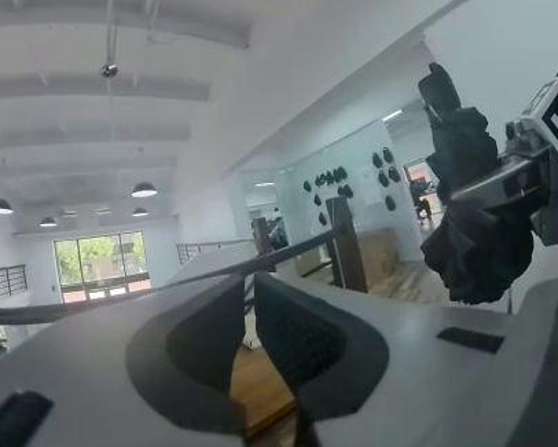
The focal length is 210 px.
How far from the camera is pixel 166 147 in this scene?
4409 millimetres

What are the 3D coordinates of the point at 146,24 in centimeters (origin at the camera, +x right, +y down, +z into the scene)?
(-134.1, -203.1, 122.6)

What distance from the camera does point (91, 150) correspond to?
326.7cm

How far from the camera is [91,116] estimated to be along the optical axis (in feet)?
7.998

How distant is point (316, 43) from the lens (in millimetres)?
1413

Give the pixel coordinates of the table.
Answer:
(257, 387)

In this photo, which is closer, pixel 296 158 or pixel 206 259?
pixel 206 259

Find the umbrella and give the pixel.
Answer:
(480, 252)

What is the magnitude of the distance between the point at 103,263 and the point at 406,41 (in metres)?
8.049

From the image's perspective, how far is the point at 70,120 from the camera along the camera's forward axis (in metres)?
2.276

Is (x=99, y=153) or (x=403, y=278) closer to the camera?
(x=403, y=278)

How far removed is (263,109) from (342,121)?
4.369 feet

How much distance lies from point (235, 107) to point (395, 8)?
88.21 inches

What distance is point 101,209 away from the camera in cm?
484.3

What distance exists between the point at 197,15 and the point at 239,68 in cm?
91.1

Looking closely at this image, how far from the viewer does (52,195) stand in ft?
12.878

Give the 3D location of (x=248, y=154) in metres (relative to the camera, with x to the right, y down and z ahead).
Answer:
(-0.404, -0.915, 2.639)

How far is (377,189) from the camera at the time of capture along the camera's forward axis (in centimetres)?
326.7

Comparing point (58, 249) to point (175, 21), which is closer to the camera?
point (175, 21)
